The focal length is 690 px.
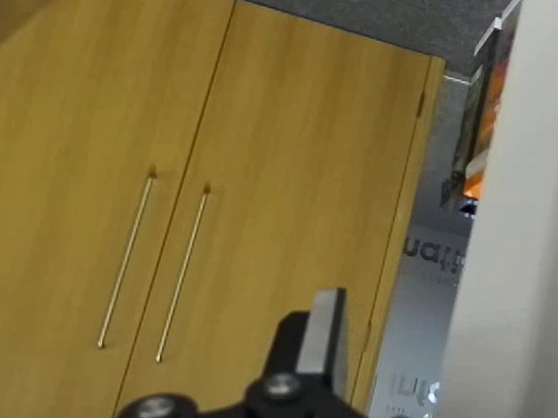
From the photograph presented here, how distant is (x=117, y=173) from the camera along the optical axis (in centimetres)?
284.8

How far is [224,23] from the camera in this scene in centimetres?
298.2

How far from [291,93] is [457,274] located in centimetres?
104.3

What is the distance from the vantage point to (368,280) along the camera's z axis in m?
2.780

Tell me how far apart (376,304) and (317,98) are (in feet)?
2.920

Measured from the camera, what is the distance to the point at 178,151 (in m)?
2.867

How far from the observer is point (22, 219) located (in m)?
2.822

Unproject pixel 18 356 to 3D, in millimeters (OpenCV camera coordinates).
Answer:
(-931, 545, 2722)

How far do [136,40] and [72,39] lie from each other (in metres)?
0.242

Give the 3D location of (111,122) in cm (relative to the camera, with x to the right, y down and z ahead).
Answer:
(-63.8, -33.6, 288.9)

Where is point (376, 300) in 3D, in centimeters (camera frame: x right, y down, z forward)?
(39.6, 36.8, 276.4)

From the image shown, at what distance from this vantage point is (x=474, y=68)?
111.26 inches

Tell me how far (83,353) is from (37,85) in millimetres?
1061

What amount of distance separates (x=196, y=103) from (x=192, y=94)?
41 millimetres

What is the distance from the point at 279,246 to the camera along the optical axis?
279.9cm

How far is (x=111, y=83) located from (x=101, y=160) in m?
0.316

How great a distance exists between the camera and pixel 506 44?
232.2 centimetres

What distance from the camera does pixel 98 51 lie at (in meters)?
2.944
